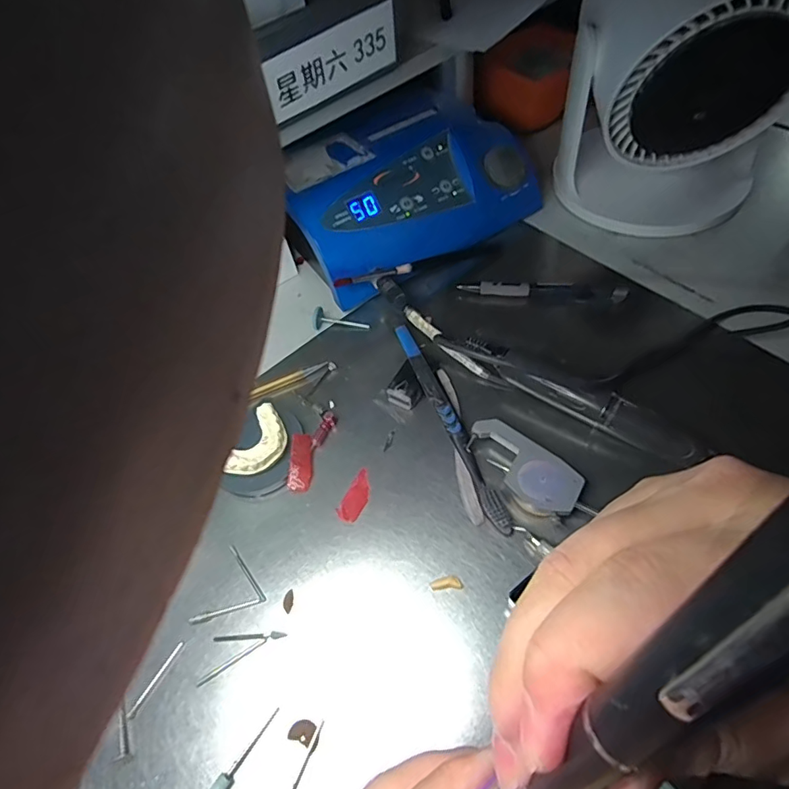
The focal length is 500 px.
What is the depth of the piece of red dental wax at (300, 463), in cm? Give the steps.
Opposite edges: (304, 434), (298, 493)
Actual size across the line of sight ≈ 4.1 cm
Size in pixels = √((304 − 298)² + (493 − 434)²) = 59 px
Distance from the camera = focal length × actual size / size in pixels = 500 × 4.1 / 59 = 34.7 cm
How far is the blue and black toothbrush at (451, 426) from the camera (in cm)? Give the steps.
Opposite edges: (398, 325), (508, 535)
Actual size across the line of sight ≈ 16.5 cm
Size in pixels = √((508 − 398)² + (535 − 325)²) = 237 px
Distance from the camera = focal length × actual size / size in pixels = 500 × 16.5 / 237 = 34.8 cm
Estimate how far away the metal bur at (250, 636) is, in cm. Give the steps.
Opposite edges: (213, 641), (286, 634)
Actual size across the line of sight ≈ 4.3 cm
Size in pixels = √((286 − 213)² + (641 − 634)²) = 73 px
Distance from the camera = focal length × actual size / size in pixels = 500 × 4.3 / 73 = 29.5 cm
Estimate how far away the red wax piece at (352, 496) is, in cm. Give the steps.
Opposite edges: (367, 471), (339, 519)
Actual size across the line of sight ≈ 3.7 cm
Size in pixels = √((367 − 339)² + (519 − 471)²) = 56 px
Distance from the camera = focal length × actual size / size in pixels = 500 × 3.7 / 56 = 33.0 cm
